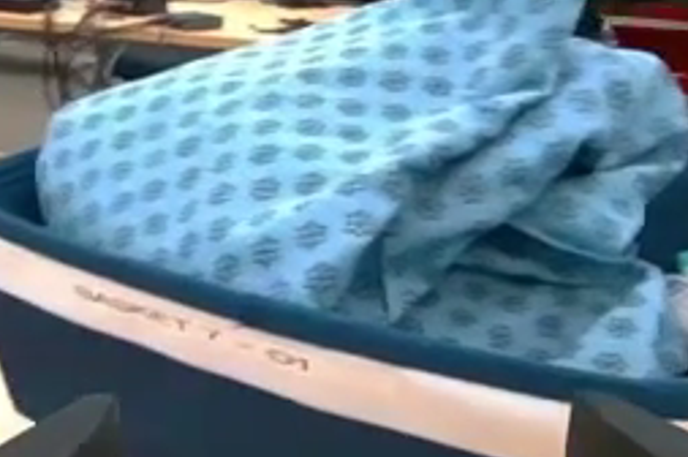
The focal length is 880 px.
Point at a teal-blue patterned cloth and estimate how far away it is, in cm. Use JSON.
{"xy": [390, 145], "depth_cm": 28.4}
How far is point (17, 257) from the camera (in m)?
0.298
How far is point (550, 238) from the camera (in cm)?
29.3
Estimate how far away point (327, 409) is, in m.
0.252
